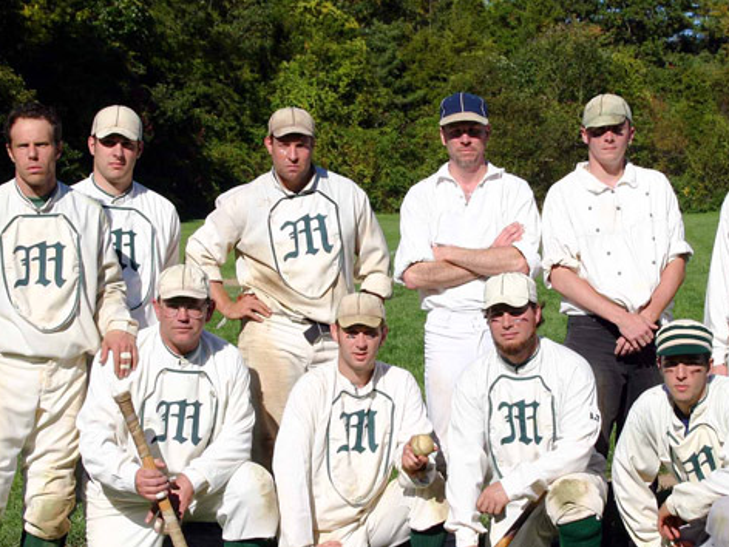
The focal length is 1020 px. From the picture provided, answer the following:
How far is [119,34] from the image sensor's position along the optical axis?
36147 millimetres

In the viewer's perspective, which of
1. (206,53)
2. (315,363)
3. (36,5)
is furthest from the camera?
(206,53)

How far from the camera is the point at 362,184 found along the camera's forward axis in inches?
1550

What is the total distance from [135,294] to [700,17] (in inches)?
2009

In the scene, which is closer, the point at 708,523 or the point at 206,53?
the point at 708,523

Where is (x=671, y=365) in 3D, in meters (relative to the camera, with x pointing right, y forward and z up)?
(1.42, 4.68, -0.42)

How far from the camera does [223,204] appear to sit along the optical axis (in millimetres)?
5799

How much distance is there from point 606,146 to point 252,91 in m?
40.3

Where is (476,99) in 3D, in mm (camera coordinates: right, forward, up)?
(615, 5645, 953)

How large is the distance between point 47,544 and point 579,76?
3840cm

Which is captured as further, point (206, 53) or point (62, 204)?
point (206, 53)

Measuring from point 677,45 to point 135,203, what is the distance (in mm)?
50143

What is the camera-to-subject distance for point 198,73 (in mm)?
41075

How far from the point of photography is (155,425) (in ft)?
16.8

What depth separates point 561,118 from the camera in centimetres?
3693

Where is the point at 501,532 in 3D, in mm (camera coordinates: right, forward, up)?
(693, 5132, -1313)

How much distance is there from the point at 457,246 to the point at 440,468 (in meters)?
1.22

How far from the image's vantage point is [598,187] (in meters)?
5.55

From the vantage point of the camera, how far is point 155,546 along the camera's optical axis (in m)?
5.01

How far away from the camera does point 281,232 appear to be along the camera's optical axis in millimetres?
5703

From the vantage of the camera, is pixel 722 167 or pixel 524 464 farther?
pixel 722 167

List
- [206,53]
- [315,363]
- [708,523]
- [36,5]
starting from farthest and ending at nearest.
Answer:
1. [206,53]
2. [36,5]
3. [315,363]
4. [708,523]

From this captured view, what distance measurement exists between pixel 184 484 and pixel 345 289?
147cm
